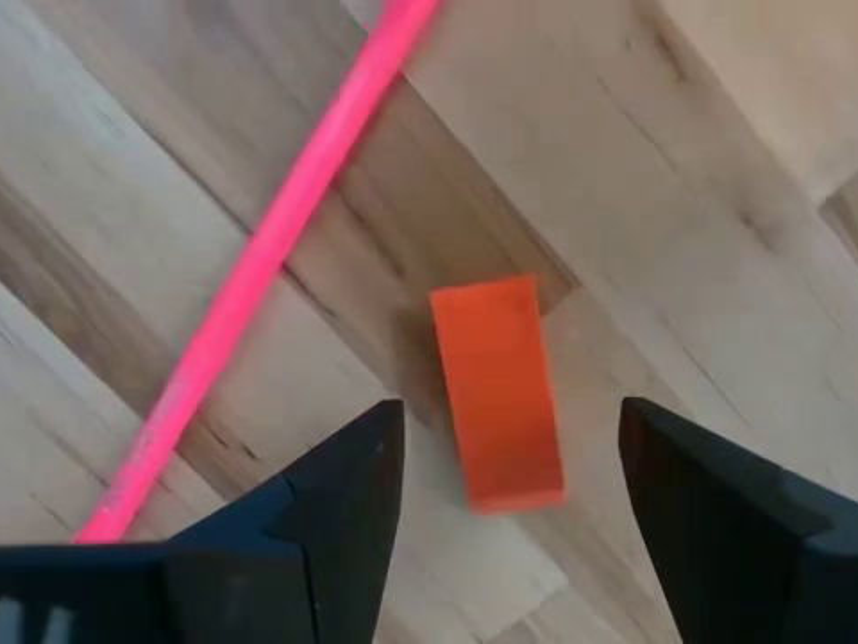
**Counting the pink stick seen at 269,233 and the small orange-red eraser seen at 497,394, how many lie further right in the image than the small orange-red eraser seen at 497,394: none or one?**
none

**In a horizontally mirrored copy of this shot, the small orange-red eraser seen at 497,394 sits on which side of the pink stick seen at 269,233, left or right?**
left

